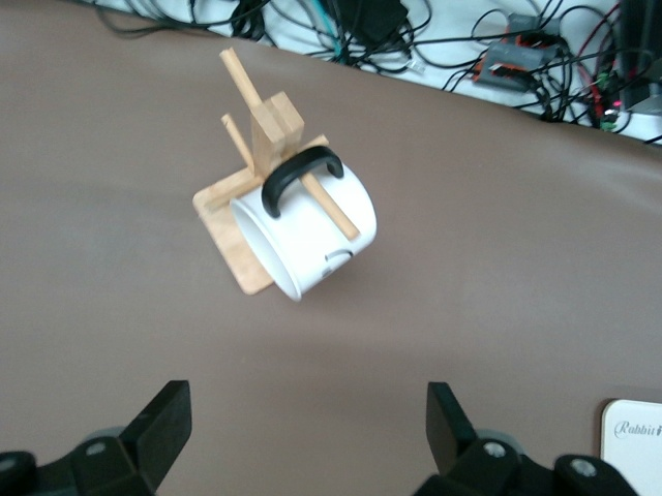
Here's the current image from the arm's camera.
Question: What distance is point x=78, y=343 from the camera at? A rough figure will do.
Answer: It's about 0.52 meters away.

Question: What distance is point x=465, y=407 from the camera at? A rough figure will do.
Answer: It's about 0.60 meters away.

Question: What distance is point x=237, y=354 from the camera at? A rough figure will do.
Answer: It's about 0.55 meters away.

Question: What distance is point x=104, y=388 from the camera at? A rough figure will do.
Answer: It's about 0.52 meters away.

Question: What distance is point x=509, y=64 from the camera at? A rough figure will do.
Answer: It's about 0.64 meters away.

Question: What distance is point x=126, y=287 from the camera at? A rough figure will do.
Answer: It's about 0.54 meters away.

